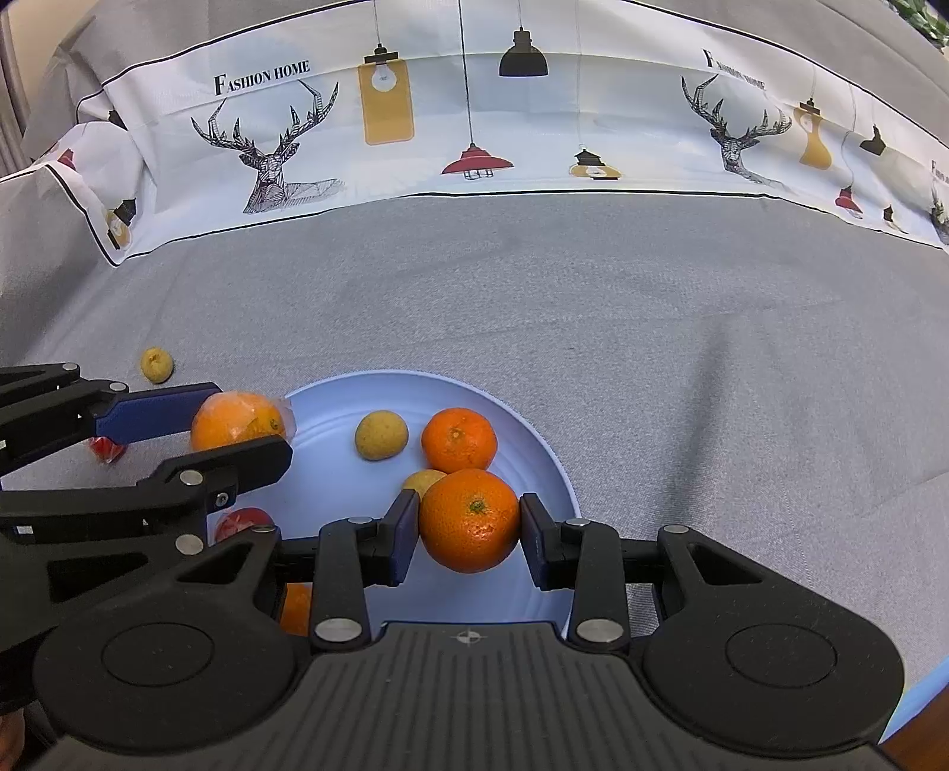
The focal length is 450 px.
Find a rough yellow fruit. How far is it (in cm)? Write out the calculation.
Location: (380, 432)
Edge pixels: (354, 435), (408, 435)
Span in the image = 408 - 354 = 54 px
Real span ≈ 2.9 cm
Distance = focal length · real span / span in the image = 450 · 2.9 / 54 = 24.2 cm
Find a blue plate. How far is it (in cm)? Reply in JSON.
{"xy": [327, 483], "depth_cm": 23.5}
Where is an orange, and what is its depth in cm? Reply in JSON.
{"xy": [469, 518], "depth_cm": 13.1}
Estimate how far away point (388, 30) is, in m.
0.39
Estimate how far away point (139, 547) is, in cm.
7.5
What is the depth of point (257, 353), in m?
0.30
